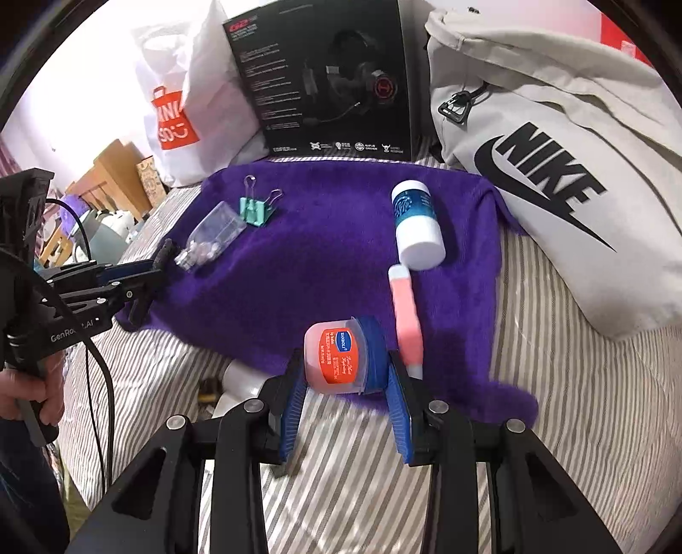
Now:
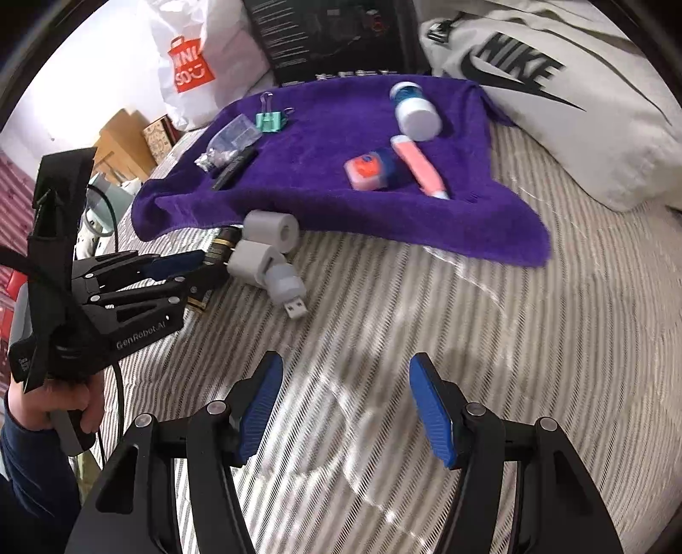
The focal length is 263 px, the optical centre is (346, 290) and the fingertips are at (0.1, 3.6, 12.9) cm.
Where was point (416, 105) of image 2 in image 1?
[420, 231]
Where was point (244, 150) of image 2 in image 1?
[227, 247]
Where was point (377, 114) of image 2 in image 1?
[377, 215]
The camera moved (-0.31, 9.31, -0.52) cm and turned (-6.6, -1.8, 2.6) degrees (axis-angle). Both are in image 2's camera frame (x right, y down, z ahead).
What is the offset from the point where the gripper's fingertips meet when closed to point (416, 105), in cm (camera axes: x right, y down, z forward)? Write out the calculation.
Match in image 1: (420, 231)
Lens distortion: too large to triangulate
Depth ≈ 17.9 cm
Right of the camera ≈ 6.0 cm
Down from the camera ≈ -15.9 cm
From the fingertips = (right, down, depth) − fingertips = (6.0, -15.9, 17.9) − (0.1, 3.6, 12.9) = (5.9, -19.5, 5.0) cm
Would closing now pinch that exact spot? no
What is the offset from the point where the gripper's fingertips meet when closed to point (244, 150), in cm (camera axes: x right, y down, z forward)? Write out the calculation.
Match in image 1: (227, 247)
Lens distortion: too large to triangulate
Depth ≈ 25.0 cm
Right of the camera ≈ -11.5 cm
Down from the camera ≈ -15.7 cm
From the fingertips = (right, down, depth) − fingertips = (-11.5, -15.7, 25.0) − (0.1, 3.6, 12.9) = (-11.6, -19.3, 12.1) cm
Would closing now pinch that exact spot? no
